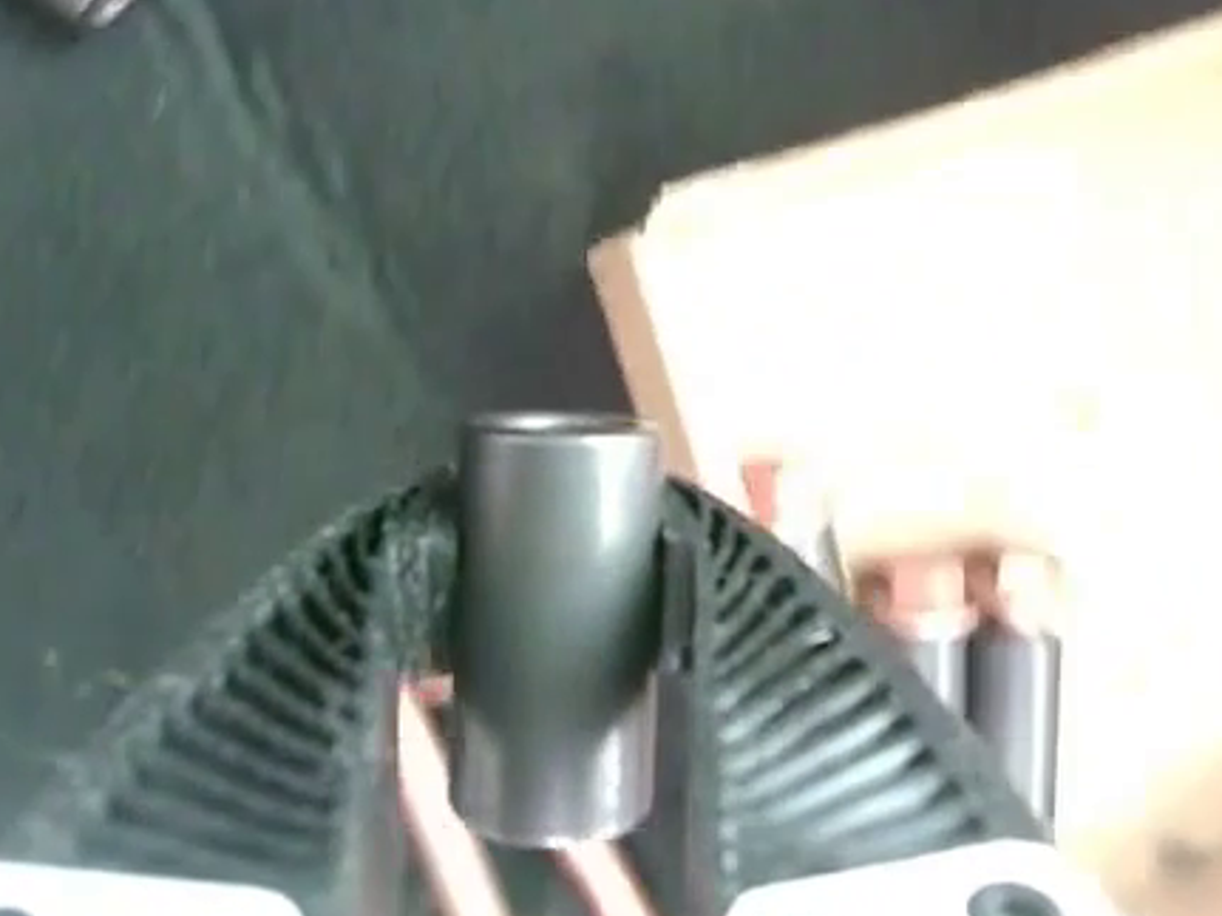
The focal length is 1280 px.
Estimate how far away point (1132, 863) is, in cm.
26.7
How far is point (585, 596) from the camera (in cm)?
11.9
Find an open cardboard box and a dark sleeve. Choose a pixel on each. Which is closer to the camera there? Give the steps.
Open cardboard box: pixel (1166, 302), depth: about 27.7 cm
Dark sleeve: pixel (554, 628), depth: about 11.9 cm
Depths: 11.9 < 27.7
Answer: dark sleeve
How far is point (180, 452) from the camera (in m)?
0.232
